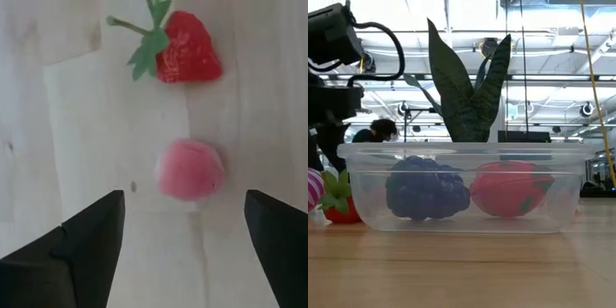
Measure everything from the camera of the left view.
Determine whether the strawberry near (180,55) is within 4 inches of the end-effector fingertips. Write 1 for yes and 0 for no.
1
